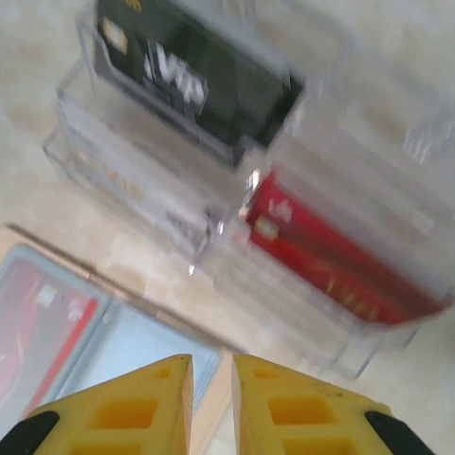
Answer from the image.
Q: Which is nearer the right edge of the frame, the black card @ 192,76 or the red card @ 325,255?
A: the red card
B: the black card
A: A
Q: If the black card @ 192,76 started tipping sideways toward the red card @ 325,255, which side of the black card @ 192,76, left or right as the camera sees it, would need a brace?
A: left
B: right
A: B
